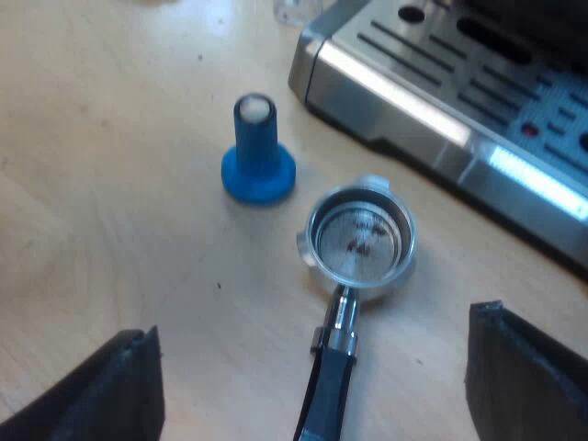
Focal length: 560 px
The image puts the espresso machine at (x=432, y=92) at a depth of 36 centimetres.
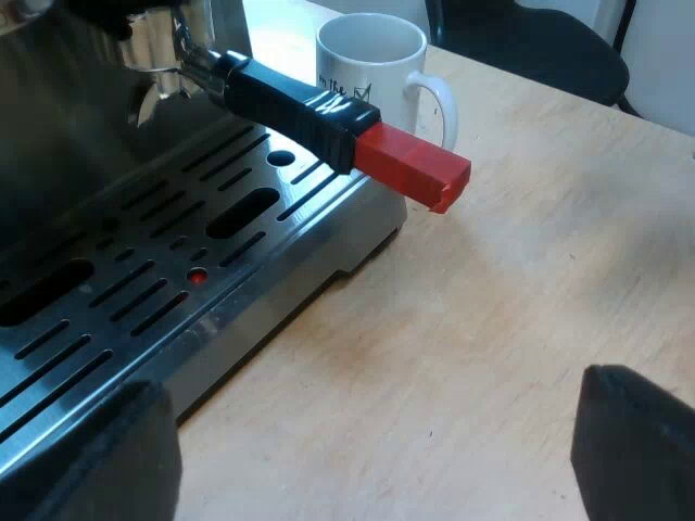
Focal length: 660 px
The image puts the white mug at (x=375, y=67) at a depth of 45 centimetres.
